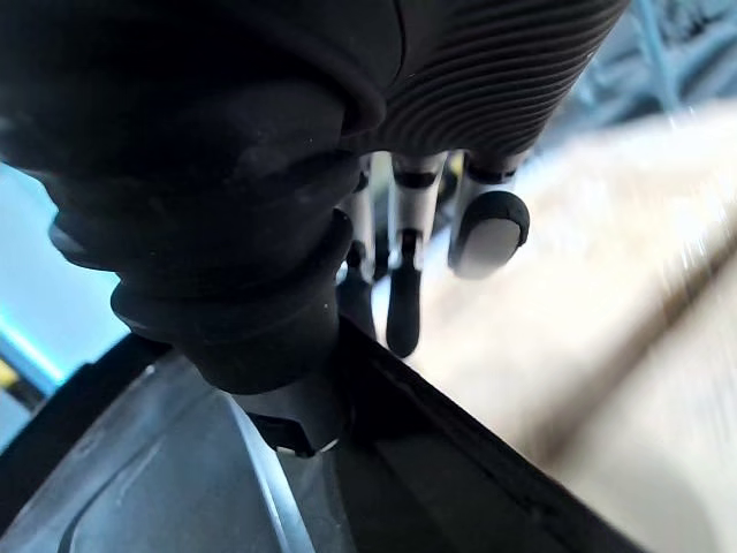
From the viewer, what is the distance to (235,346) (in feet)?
0.214

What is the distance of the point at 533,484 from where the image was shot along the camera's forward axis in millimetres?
57

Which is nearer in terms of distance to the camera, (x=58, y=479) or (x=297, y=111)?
(x=297, y=111)

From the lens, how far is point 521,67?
6.0 cm

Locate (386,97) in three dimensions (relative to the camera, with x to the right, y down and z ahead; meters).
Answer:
(0.005, -0.035, 0.064)

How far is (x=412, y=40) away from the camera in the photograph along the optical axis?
0.176ft

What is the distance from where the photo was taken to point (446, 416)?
0.066 m

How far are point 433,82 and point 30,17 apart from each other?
0.057 metres

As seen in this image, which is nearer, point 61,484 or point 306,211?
point 306,211

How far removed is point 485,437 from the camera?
64mm

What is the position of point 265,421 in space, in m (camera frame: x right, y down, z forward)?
(-0.020, 0.028, 0.075)

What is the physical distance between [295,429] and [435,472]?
0.031 metres

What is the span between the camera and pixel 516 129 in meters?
0.079

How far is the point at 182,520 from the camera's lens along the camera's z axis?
9.9cm

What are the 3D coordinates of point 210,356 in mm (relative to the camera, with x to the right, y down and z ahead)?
(-28, 13, 66)

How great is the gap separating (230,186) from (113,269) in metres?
0.028

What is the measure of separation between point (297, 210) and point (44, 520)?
0.108 metres

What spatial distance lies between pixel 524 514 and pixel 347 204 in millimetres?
101

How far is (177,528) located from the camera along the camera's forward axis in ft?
0.322

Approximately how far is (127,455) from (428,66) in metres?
0.125

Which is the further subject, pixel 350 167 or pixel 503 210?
pixel 503 210
